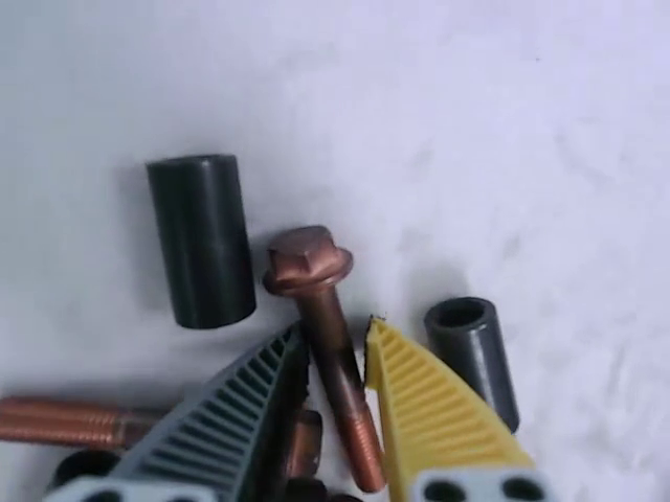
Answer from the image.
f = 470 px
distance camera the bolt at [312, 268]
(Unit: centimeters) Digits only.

10.7

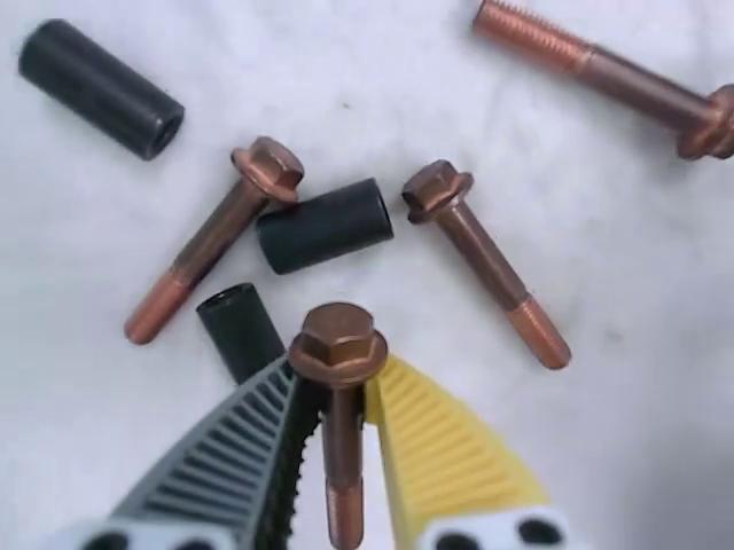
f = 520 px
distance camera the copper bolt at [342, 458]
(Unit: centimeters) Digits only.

12.4

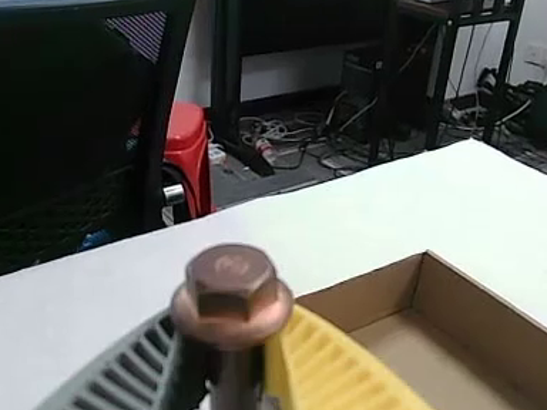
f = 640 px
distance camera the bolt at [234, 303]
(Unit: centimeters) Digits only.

11.1

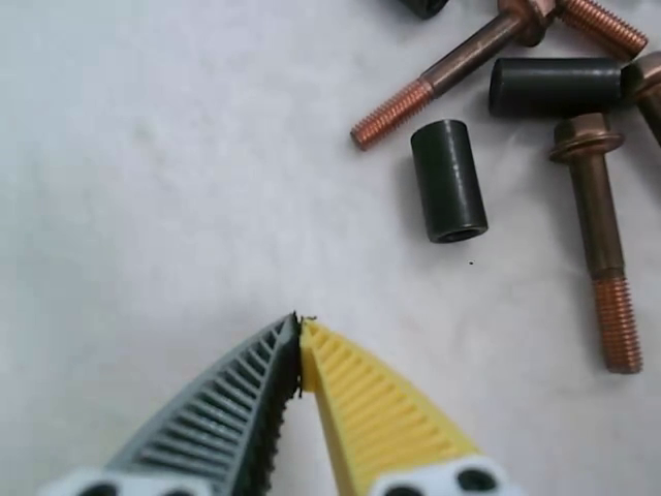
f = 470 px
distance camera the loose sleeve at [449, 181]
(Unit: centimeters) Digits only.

14.0

